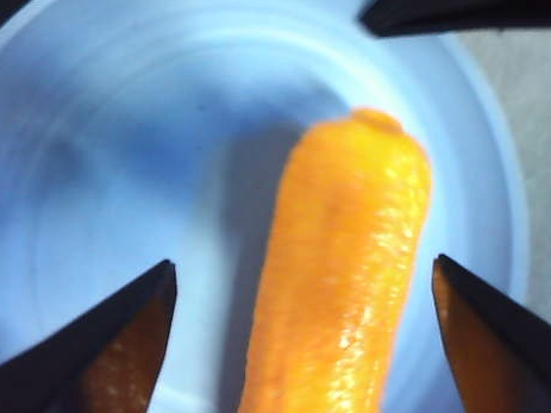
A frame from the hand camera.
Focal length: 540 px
gripper approach distance the plate at 55,198 (cm): 7.9
the plate at 55,198 lateral displacement from the gripper axis (cm): 9.5 to the left
